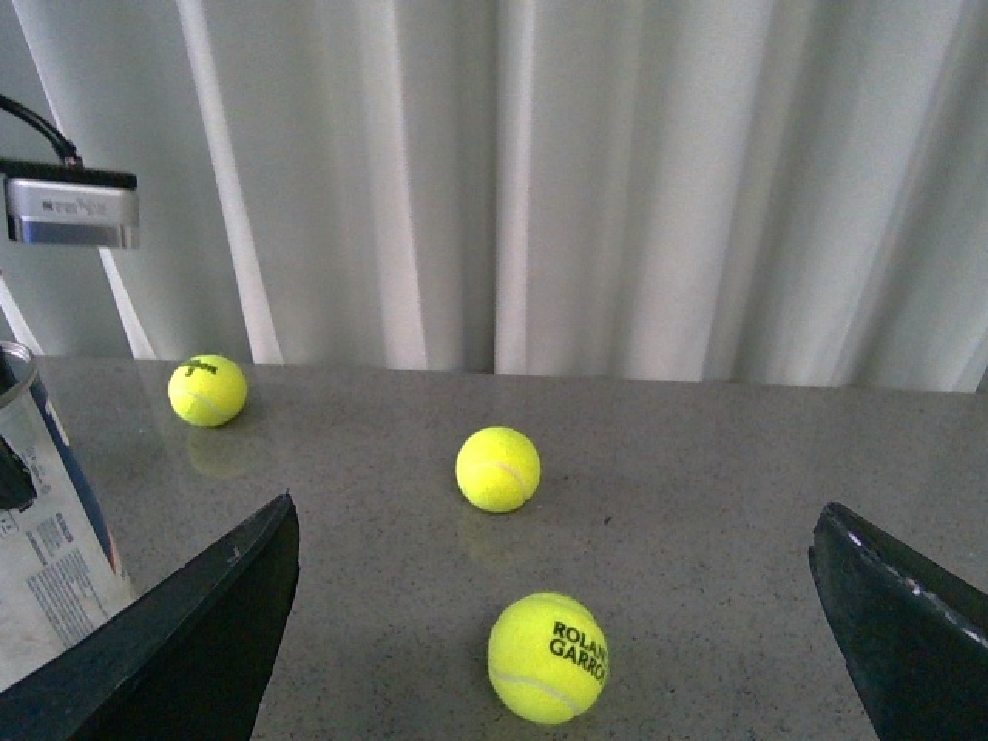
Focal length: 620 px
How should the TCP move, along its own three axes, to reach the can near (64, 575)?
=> Left: 199 mm, down: 141 mm, forward: 113 mm.
